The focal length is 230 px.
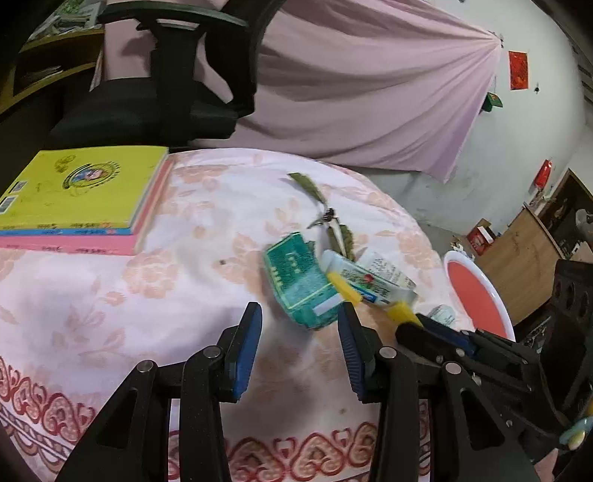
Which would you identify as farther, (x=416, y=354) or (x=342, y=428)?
(x=416, y=354)

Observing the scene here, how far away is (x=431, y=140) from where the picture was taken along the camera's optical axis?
1047 mm

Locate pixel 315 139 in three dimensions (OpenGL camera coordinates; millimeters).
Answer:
(83, 454, -957)

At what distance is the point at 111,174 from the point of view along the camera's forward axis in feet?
0.487

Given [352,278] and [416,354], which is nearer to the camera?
[416,354]

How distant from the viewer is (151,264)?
11.9cm

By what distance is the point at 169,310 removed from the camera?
106 mm

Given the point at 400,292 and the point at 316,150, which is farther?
the point at 316,150

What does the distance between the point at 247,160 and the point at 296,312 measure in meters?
0.163

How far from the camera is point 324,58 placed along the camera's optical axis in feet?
2.219

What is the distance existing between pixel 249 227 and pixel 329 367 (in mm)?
115

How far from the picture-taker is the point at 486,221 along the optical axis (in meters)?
1.935

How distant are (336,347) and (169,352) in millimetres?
97

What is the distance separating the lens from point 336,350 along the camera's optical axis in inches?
5.03

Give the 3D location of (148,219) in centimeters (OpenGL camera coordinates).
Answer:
(-10.7, 1.6, -14.0)

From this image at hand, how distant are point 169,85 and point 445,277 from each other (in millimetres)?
470

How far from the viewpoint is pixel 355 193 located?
255 mm

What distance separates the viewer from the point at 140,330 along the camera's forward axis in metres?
0.091

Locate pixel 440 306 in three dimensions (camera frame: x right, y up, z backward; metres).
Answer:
(0.148, -0.065, -0.194)

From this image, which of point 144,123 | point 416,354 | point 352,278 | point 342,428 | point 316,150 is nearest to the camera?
point 342,428

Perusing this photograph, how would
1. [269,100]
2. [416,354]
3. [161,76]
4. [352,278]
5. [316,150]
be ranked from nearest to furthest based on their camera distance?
1. [416,354]
2. [352,278]
3. [161,76]
4. [269,100]
5. [316,150]

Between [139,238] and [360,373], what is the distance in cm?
14.8

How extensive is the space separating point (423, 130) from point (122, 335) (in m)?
1.343
